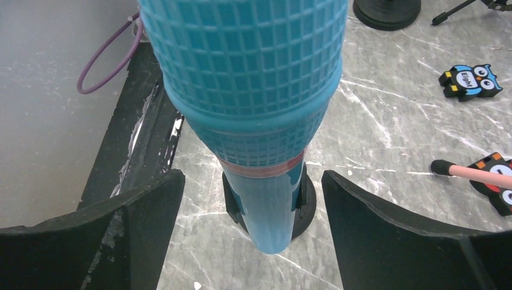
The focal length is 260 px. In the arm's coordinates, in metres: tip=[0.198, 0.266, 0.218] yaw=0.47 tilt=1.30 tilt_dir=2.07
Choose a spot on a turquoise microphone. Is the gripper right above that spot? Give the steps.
Turquoise microphone: pixel (250, 103)
Where the gripper would land: (268, 225)
Error right in the image ≈ 0.011 m (measured parallel to the ground, though from here the point appears left of the landing spot)
Error up in the image ≈ -0.010 m (measured parallel to the ground, though from here the point appears above the landing spot)
Image right, in the arm's axes = (cos(yaw), sin(yaw)) = (cos(0.47), sin(0.47)) = (0.892, 0.453)
Image up, in the arm's axes = (-sin(yaw), cos(yaw)) = (-0.453, 0.892)
Move = error right * image right + error up * image up = 0.011 * (0.892, 0.453) + (-0.010) * (-0.453, 0.892) = (0.014, -0.004) m
Target = tip + move = (0.198, 0.266) + (0.014, -0.004) = (0.212, 0.262) m
Distance to move = sqrt(0.014^2 + (-0.004)^2) = 0.015 m
Lined up (within 0.02 m)? 0.015 < 0.02, so yes
